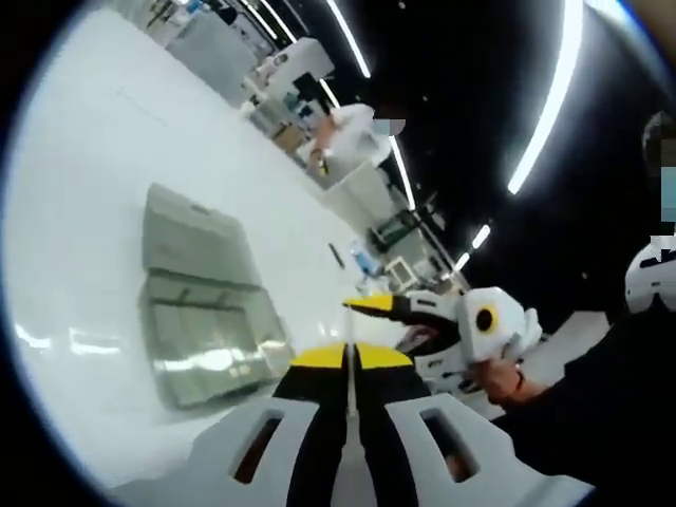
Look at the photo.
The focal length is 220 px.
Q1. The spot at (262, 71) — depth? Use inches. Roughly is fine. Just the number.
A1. 110

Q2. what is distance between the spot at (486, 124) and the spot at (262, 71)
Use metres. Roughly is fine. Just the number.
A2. 3.62

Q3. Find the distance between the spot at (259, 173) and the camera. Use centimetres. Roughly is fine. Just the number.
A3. 65

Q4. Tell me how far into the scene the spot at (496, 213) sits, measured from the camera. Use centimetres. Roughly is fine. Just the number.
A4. 321

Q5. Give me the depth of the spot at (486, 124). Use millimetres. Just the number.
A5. 2141

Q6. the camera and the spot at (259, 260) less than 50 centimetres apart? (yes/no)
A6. Yes

